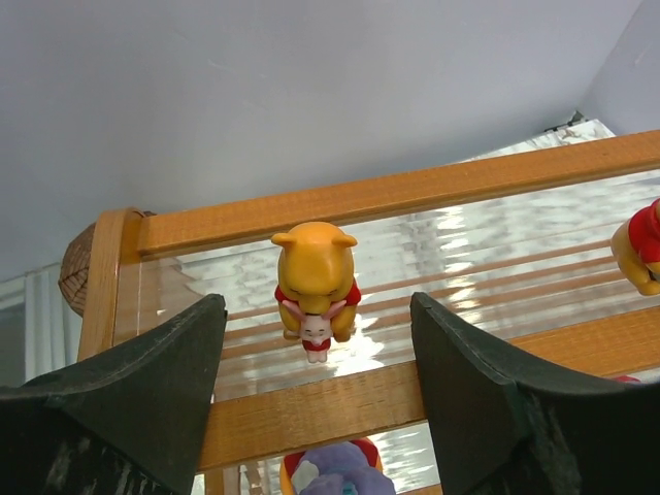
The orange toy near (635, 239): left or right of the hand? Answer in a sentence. The side of the gripper that the orange toy near (635, 239) is on is the right.
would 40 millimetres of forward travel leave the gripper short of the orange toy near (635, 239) no
